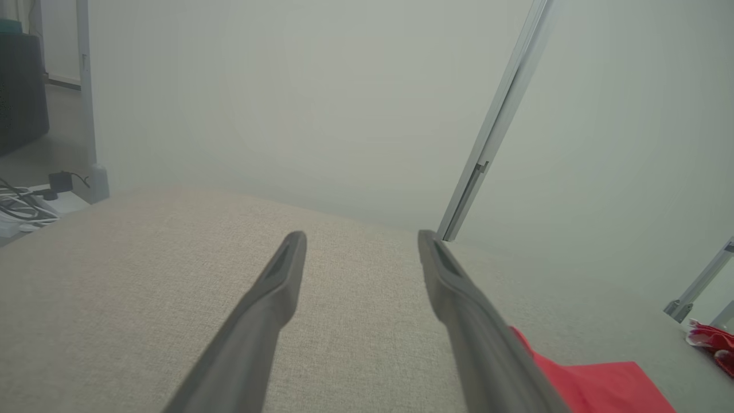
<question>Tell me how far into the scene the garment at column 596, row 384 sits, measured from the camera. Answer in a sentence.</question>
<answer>The range from the camera to the garment at column 596, row 384 is 23.9cm.</answer>
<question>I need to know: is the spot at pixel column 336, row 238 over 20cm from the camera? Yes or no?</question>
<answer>yes</answer>
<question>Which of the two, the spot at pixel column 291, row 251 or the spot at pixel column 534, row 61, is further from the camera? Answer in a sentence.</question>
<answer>Checking the spot at pixel column 291, row 251 against the spot at pixel column 534, row 61, the farther from the camera turns out to be the spot at pixel column 534, row 61.</answer>
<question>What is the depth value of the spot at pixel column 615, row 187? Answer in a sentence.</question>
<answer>From where the picture was taken, the spot at pixel column 615, row 187 is about 80.3cm away.</answer>
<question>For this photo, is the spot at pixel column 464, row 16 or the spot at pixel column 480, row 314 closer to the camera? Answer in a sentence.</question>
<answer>From the camera's viewpoint, the closer of the spot at pixel column 464, row 16 and the spot at pixel column 480, row 314 is the spot at pixel column 480, row 314.</answer>
